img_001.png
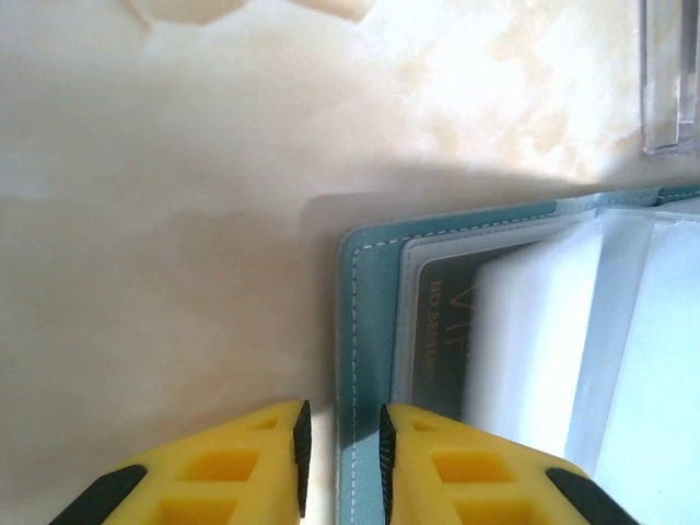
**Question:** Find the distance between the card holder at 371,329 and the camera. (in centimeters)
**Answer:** About 8.6 cm

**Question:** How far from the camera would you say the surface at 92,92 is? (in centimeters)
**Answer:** About 6.2 cm

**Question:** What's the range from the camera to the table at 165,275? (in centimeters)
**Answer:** About 7.4 cm

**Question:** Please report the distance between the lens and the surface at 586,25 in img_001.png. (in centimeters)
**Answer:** About 9.6 cm

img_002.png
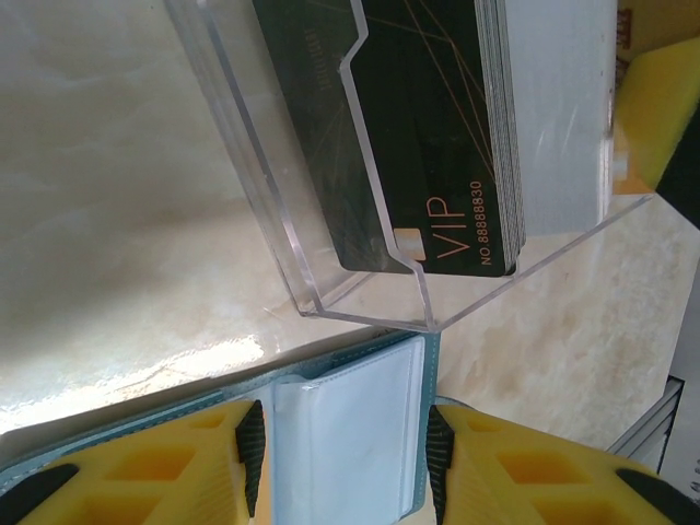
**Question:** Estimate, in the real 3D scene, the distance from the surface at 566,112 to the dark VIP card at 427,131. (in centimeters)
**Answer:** About 3.9 cm

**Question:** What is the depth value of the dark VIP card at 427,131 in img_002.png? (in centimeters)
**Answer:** About 10.5 cm

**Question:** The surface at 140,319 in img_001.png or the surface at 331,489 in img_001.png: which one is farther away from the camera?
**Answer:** The surface at 331,489 in img_001.png

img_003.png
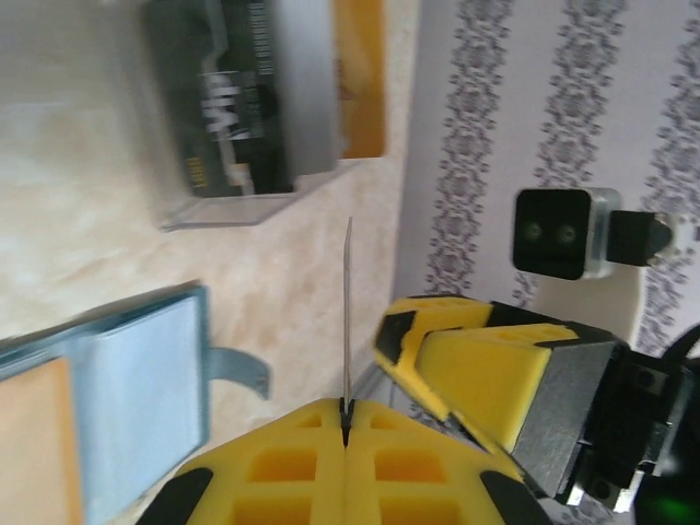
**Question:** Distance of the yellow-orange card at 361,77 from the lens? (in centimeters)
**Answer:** About 24.0 cm

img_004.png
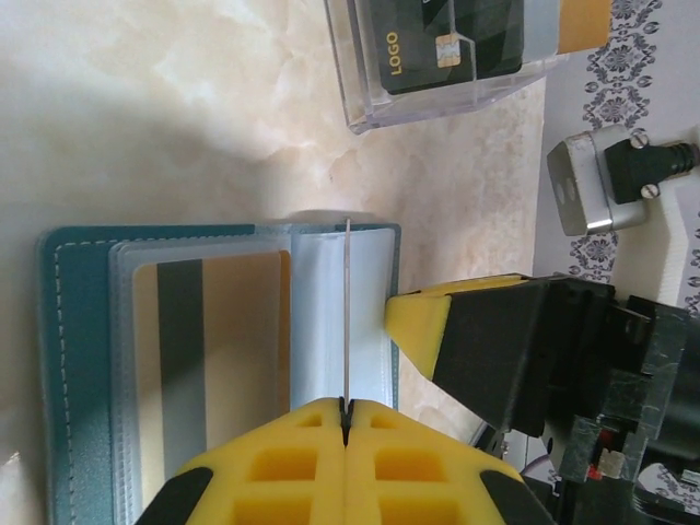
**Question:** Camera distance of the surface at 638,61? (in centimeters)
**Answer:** About 51.3 cm

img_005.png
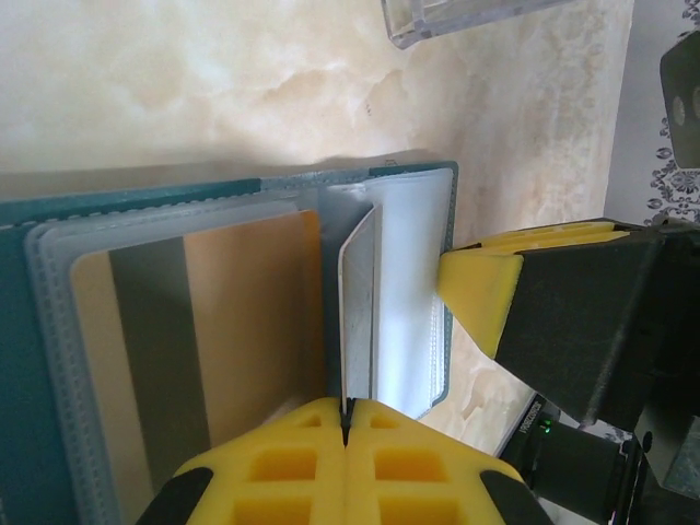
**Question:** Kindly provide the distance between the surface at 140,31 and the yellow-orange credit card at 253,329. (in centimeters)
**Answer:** About 6.1 cm

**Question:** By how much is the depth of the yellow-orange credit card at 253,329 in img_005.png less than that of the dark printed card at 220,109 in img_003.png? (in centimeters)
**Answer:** 9.8 cm

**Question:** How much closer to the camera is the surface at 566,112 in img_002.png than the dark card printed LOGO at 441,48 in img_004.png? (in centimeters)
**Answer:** 5.1 cm

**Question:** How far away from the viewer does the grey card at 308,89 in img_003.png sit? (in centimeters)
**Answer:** About 21.0 cm

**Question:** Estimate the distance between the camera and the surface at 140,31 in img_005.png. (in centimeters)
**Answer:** About 7.4 cm

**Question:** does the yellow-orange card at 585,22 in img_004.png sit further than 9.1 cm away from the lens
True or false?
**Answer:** True

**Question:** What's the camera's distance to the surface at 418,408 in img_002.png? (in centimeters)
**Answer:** About 19.2 cm

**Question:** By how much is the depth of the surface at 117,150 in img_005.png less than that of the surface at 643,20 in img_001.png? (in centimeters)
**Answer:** 2.9 cm

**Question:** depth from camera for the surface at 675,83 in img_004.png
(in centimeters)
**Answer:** About 49.9 cm

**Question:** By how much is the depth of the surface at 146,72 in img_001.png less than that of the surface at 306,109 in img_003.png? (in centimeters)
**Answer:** 15.0 cm

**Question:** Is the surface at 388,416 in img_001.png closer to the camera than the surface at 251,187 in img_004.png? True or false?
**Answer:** True

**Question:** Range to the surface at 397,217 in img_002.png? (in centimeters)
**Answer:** About 12.4 cm

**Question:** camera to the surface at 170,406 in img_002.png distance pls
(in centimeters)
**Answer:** About 12.5 cm

